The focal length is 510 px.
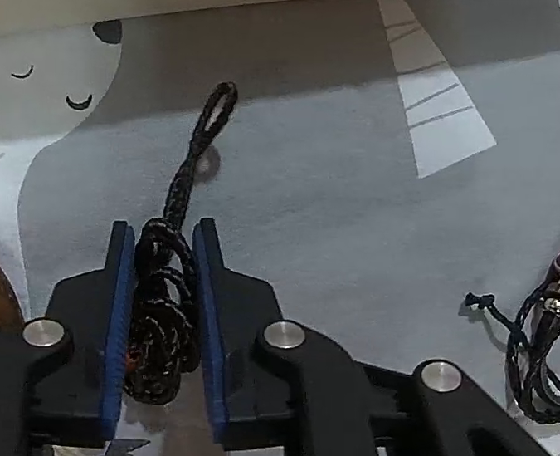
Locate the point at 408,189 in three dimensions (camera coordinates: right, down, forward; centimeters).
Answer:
(3.8, -1.0, 15.0)

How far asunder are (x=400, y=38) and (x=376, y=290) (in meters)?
0.08

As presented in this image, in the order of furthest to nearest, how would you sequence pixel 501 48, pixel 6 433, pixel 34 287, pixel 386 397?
1. pixel 501 48
2. pixel 34 287
3. pixel 386 397
4. pixel 6 433

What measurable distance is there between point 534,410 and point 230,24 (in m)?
0.16

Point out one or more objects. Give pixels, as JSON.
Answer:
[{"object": "coiled black cord", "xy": [163, 313]}]

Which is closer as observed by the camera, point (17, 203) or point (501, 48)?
point (17, 203)

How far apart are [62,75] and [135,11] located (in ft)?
0.09

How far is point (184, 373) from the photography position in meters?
0.12

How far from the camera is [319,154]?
0.471 ft

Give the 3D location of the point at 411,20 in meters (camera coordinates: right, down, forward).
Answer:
(0.047, -0.067, 0.160)

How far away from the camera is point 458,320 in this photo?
14.8 centimetres

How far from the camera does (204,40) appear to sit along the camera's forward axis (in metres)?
0.14

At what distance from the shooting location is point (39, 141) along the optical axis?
0.401ft

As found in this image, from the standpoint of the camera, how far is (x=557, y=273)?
157mm

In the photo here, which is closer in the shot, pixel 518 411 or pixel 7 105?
pixel 7 105

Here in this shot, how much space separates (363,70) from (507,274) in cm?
8.1

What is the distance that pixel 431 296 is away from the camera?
0.482 ft

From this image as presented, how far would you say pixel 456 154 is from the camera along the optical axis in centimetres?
15.7
